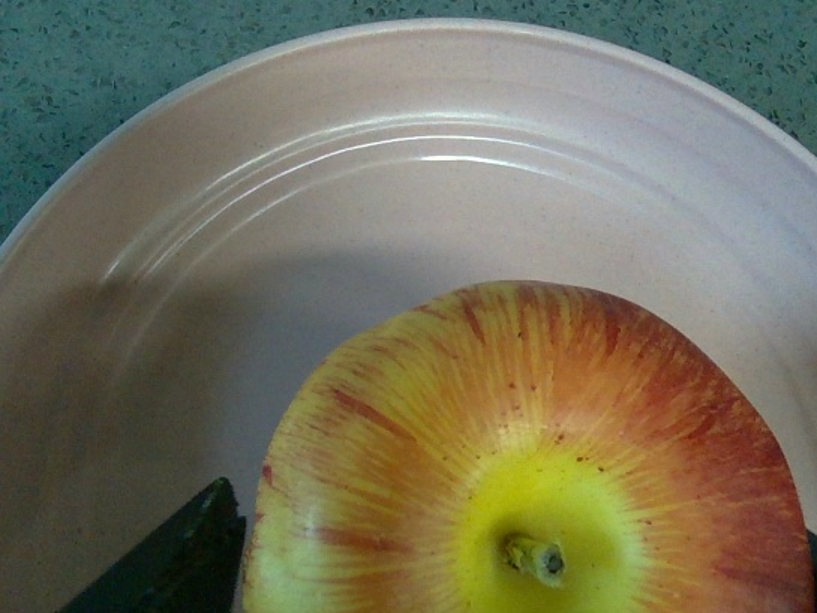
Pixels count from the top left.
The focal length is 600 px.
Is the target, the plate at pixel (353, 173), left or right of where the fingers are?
Left
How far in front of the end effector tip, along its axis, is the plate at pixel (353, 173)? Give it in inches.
About 2.7 in
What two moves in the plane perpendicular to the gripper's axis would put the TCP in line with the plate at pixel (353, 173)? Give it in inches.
Left 0.9 in, up 1.5 in
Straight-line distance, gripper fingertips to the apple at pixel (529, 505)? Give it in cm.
About 3.4 cm
